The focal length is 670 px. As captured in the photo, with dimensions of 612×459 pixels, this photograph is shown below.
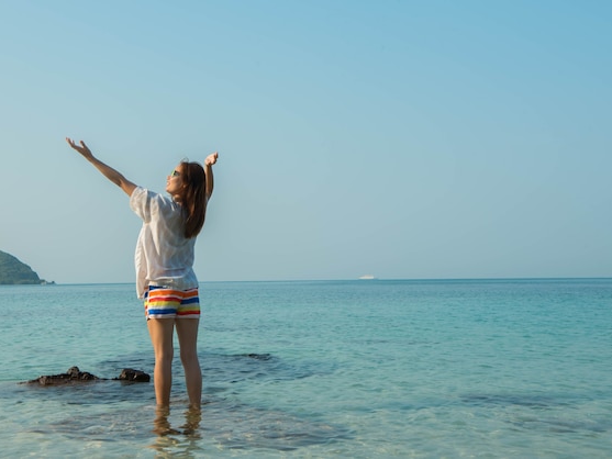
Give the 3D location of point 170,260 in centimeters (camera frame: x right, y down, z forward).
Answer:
(-127, 29, 629)

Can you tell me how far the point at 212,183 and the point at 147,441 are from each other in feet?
8.18

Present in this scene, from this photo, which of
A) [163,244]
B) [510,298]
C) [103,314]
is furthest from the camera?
[510,298]

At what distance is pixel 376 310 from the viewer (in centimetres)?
3579

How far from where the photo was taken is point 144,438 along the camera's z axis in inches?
251

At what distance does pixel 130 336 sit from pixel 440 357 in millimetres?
9664

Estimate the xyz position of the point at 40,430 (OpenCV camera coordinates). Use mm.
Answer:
(-2717, 2060, 6833)

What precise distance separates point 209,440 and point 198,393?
2.27ft

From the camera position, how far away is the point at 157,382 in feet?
22.2

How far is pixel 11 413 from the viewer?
25.6 feet

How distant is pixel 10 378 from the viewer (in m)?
10.8

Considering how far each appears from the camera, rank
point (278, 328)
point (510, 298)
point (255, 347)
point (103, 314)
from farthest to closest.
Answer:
point (510, 298)
point (103, 314)
point (278, 328)
point (255, 347)

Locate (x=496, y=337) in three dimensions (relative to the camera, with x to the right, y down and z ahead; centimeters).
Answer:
(509, 290, 1795)

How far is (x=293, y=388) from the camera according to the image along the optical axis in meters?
9.70

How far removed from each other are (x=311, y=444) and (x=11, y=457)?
8.78 feet

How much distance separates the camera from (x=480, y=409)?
8161 millimetres

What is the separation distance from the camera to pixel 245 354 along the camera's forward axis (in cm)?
1440

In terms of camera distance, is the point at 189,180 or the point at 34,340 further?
the point at 34,340

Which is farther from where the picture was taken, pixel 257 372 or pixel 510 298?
pixel 510 298

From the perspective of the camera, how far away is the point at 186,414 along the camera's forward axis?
7399 mm

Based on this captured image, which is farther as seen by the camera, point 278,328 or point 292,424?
point 278,328

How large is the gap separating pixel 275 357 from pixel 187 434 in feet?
23.8

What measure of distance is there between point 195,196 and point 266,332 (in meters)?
15.3
